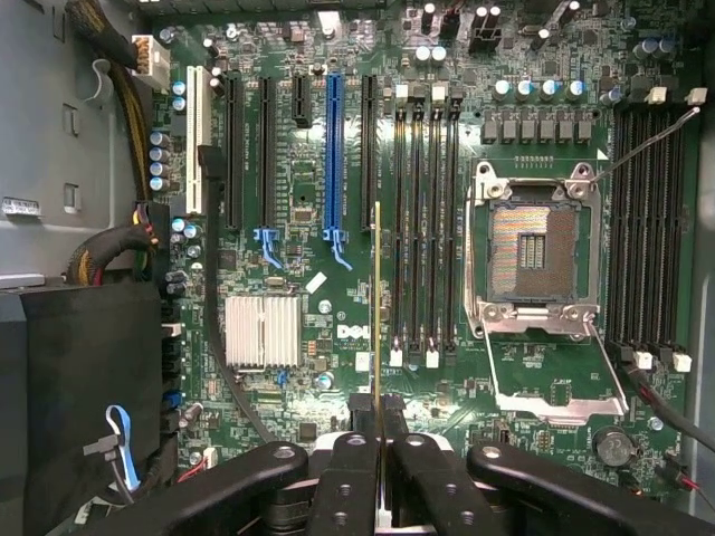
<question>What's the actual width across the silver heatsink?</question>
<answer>4.5cm wide.</answer>
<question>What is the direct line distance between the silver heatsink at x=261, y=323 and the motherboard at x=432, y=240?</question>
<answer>Somewhere around 11.3cm.</answer>
